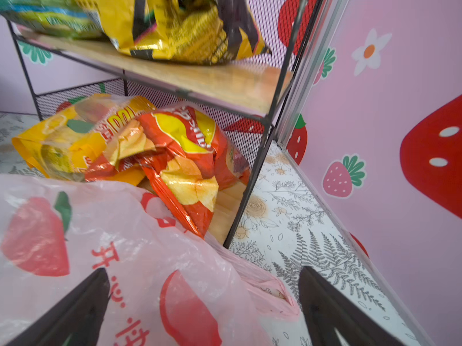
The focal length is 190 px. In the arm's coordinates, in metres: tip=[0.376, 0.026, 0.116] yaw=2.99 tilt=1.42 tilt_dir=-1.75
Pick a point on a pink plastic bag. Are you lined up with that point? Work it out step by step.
Pink plastic bag: at (50, 239)
Going straight down, the gripper lands at: (190, 324)
Gap right in the image ≈ -0.100 m
Gap up in the image ≈ 0.035 m
Image right, in the arm's axes = (cos(yaw), sin(yaw)) = (cos(2.99), sin(2.99)) = (-0.989, 0.151)
Image up, in the arm's axes = (-sin(yaw), cos(yaw)) = (-0.151, -0.989)
Move = gap right · image right + gap up · image up = -0.100 · (-0.989, 0.151) + 0.035 · (-0.151, -0.989) = (0.094, -0.050) m
New position = tip + move = (0.376, 0.026) + (0.094, -0.050) = (0.470, -0.024) m
Length of the move = √(0.094² + (-0.050)²) = 0.106 m
Lined up (within 0.02 m)? 0.106 ≥ 0.02, so no
